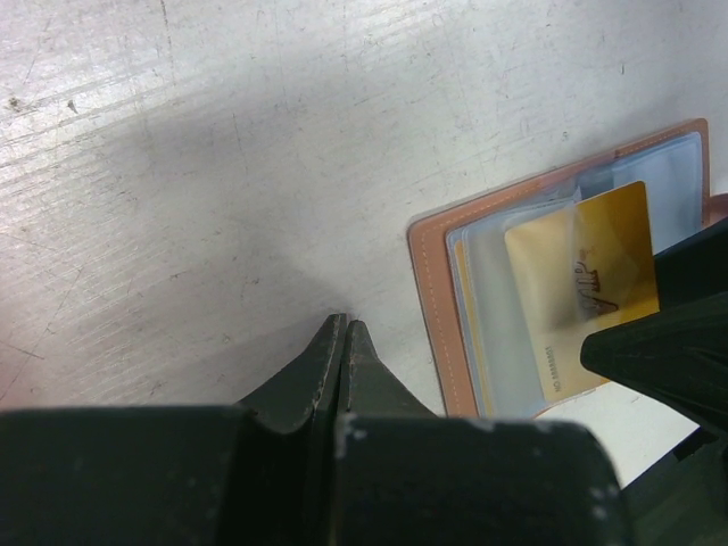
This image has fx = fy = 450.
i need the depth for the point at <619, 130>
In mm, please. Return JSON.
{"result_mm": 185}
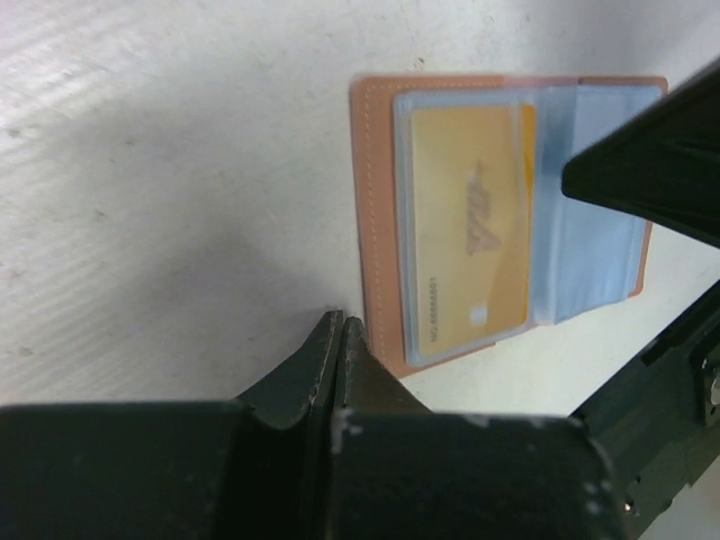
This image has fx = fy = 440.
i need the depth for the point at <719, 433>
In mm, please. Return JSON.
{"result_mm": 330}
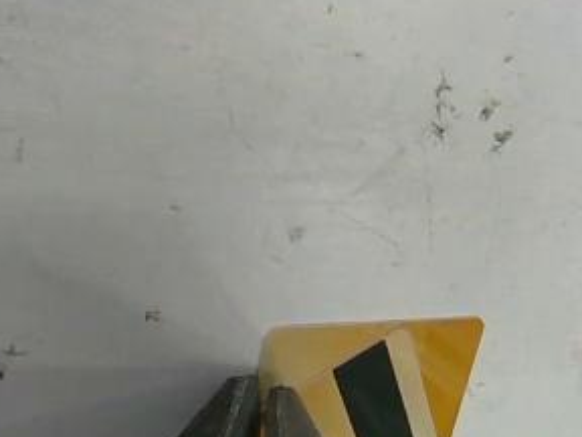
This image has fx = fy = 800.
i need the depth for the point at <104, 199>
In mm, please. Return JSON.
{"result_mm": 123}
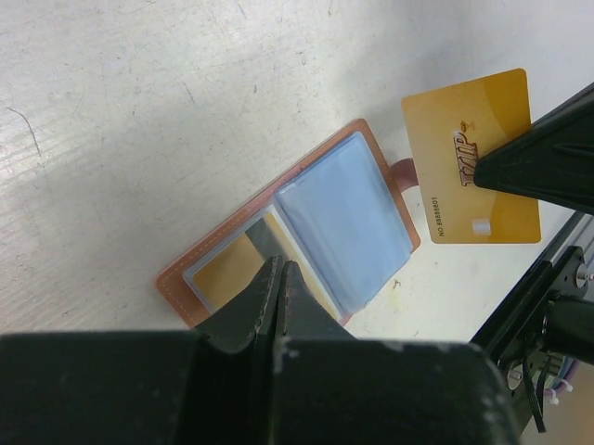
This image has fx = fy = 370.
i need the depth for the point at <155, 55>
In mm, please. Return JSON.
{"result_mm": 165}
